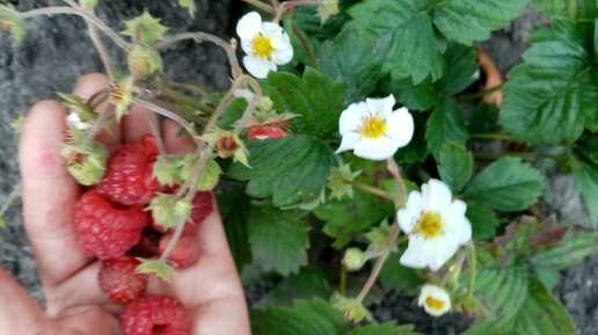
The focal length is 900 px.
<question>Ignore everything else; how wide is the raspberry at (107, 226)?
1: 1.0cm
2: 2.2cm</question>
<answer>2: 2.2cm</answer>
<question>the depth at the white flower at (432, 226)?
1: 72.7cm
2: 51.5cm
3: 25.9cm
4: 36.5cm</question>
<answer>3: 25.9cm</answer>
<question>Looking at the white flower at (432, 226), how wide is it?</question>
<answer>2.5cm</answer>
